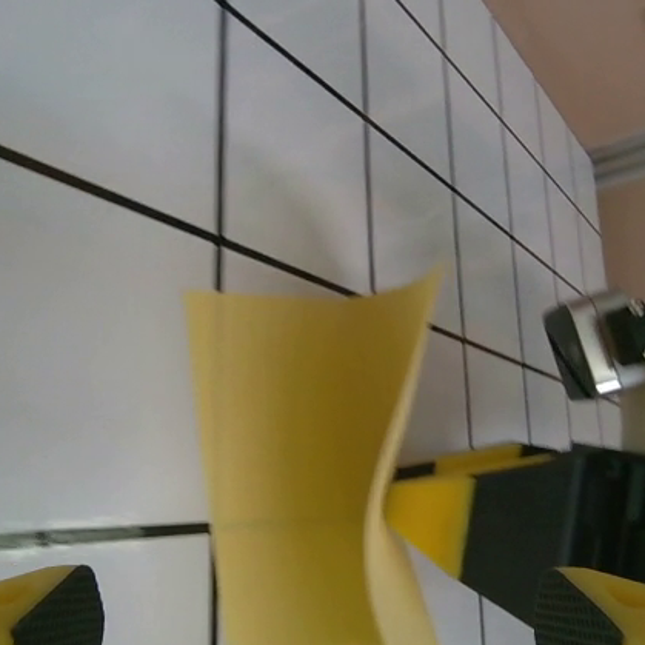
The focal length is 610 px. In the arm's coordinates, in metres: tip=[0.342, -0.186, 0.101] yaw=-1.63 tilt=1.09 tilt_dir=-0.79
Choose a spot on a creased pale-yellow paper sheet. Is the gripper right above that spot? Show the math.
Creased pale-yellow paper sheet: pixel (304, 377)
Going straight down, the gripper lands at: (20, 572)
Offset right in the picture ≈ 0.105 m
Offset up in the picture ≈ 0.070 m
Picture right, in the arm's axes = (cos(yaw), sin(yaw)) = (cos(-1.63), sin(-1.63)) = (-0.059, -0.998)
Picture up, in the arm's axes = (-sin(yaw), cos(yaw)) = (0.998, -0.059)
Move = offset right × picture right + offset up × picture up = 0.105 × (-0.059, -0.998) + 0.070 × (0.998, -0.059) = (0.064, -0.109) m
New position = tip + move = (0.342, -0.186) + (0.064, -0.109) = (0.406, -0.295) m
Distance to move = √(0.064² + (-0.109)²) = 0.126 m
Lined up (within 0.02 m)? 0.126 ≥ 0.02, so no
